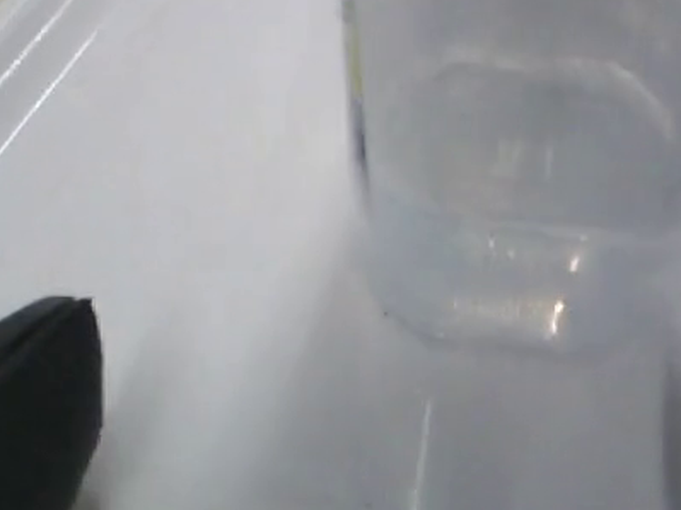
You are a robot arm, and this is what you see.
Question: Could you estimate how far pixel (316, 224) is from the camera? Roughly is fine. Write numbers in words.
Answer: seventeen centimetres

Question: how far away is pixel (151, 504) from the camera in this shot
Roughly is fine. Write numbers in words.
Answer: fourteen centimetres

Question: Give the 3D distance separating pixel (466, 168) and pixel (151, 504). Roughly is fine. Write numbers in words.
Answer: nine centimetres

Question: How far from the camera would you say pixel (466, 168) is? Roughly is fine. Write numbers in words.
Answer: eighteen centimetres

Question: Pixel (58, 72) vs pixel (52, 384): is the first one nearer the camera?
Answer: no

